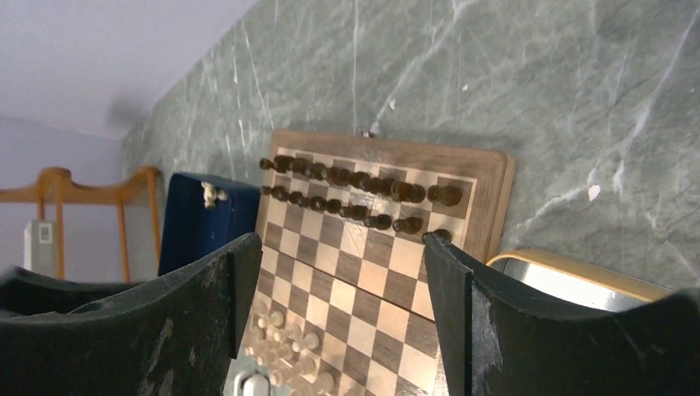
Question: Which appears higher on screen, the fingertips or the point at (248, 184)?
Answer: the point at (248, 184)

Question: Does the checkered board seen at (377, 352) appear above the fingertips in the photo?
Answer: no

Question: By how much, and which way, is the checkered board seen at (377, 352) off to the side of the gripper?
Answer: right 1.0 in

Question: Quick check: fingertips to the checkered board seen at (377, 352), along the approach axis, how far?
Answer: 0.8 in

